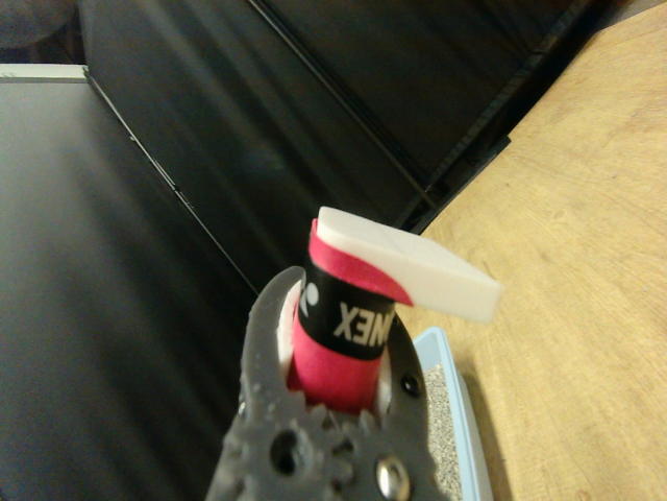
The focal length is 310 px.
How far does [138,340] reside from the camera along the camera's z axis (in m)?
0.664

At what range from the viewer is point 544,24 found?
0.466 meters

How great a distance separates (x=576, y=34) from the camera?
457mm
